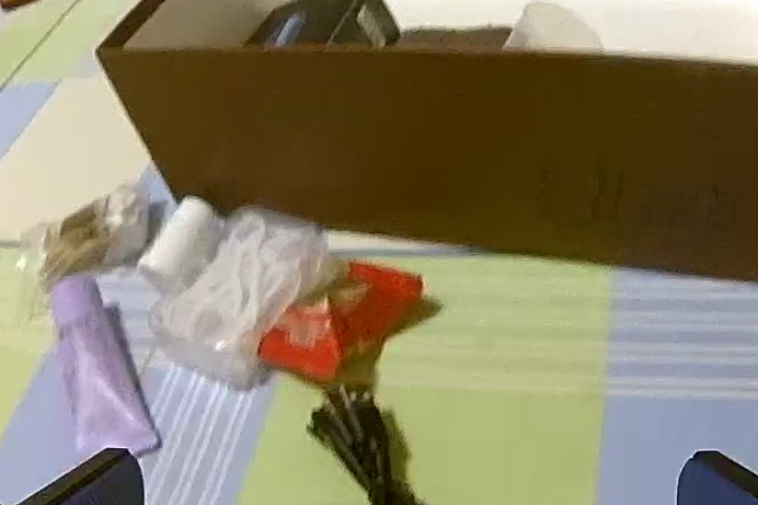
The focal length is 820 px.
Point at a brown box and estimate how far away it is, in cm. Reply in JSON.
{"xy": [684, 142], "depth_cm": 30.3}
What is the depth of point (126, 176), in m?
0.505
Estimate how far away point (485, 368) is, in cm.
35.5
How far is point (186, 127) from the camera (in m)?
0.400
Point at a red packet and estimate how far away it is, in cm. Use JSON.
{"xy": [324, 331], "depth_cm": 35.1}
